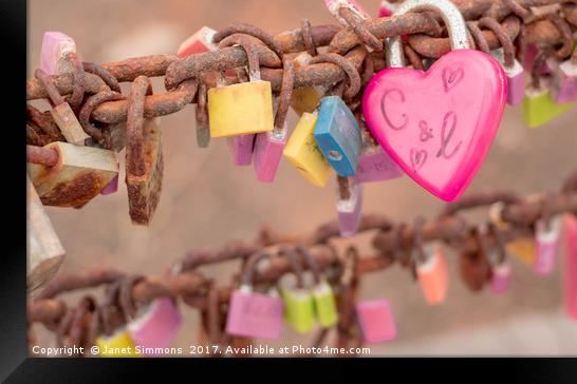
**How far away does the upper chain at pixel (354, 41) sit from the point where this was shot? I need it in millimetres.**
490 millimetres.

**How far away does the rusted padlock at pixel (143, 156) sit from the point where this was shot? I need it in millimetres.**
471 millimetres.

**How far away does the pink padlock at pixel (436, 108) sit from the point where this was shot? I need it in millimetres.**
484 millimetres.

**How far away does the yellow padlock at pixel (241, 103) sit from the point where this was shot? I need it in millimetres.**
473 millimetres.

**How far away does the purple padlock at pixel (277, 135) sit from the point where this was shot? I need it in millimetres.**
488 millimetres.

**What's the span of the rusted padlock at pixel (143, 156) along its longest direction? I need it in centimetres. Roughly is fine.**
6 centimetres.

